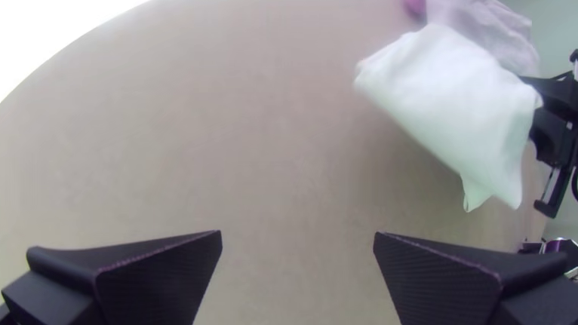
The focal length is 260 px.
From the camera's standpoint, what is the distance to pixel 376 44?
0.302 metres

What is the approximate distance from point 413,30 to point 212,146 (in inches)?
13.68

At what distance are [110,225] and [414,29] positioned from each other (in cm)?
46.6

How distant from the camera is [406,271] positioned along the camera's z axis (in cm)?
8.0

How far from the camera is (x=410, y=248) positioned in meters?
0.078

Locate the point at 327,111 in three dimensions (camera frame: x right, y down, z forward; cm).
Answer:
(3.9, -5.2, 26.0)

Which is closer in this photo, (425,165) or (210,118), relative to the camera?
(210,118)

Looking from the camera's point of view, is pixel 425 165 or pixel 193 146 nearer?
pixel 193 146

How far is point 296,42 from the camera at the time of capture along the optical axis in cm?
26.5

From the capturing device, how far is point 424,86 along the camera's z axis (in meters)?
0.163

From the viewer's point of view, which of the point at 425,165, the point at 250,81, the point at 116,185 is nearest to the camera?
the point at 116,185

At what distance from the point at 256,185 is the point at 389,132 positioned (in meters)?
0.163

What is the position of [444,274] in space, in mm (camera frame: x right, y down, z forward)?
(43, 31, 58)

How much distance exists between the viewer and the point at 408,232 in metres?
0.267

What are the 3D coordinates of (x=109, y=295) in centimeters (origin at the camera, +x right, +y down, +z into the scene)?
(-4.0, 2.8, 4.1)

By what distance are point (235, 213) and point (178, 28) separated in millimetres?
196

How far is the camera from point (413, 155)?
0.288 meters

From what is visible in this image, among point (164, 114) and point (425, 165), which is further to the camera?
point (425, 165)

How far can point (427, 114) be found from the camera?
6.32 inches

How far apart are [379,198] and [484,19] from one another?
1.187 feet

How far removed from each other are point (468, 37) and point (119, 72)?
0.462 meters

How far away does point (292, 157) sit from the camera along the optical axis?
240mm

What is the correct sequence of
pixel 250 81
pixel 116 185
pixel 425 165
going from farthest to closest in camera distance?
pixel 425 165
pixel 250 81
pixel 116 185
